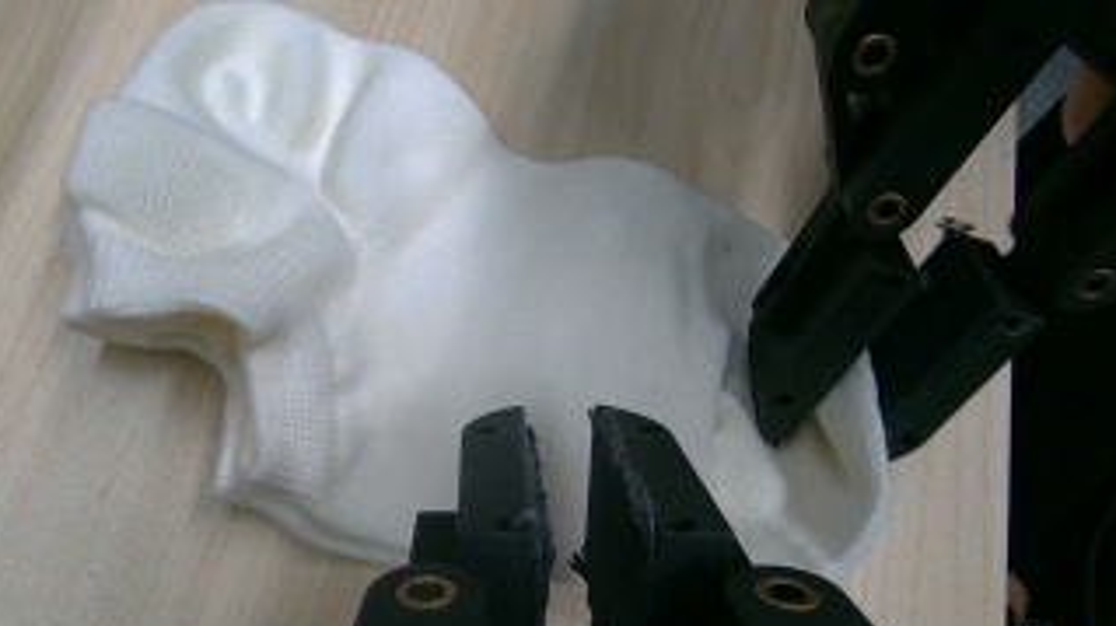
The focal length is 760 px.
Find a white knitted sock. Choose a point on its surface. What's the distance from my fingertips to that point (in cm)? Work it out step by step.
Where the fingertips would meet: at (557, 470), depth ≈ 11.4 cm
White knitted sock: at (453, 330), depth ≈ 12.3 cm
Forward = object depth - fingertip depth = 12.3 - 11.4 = 0.9 cm
Right of the fingertips ≈ -1.6 cm
Down from the fingertips ≈ -2.2 cm
Straight-line distance = √(forward² + right² + down²) = √(0.9² + (-1.6)² + (-2.2)²) = 2.9 cm
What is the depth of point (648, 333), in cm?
12.4
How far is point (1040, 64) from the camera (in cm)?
9.2
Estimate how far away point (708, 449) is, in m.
0.12
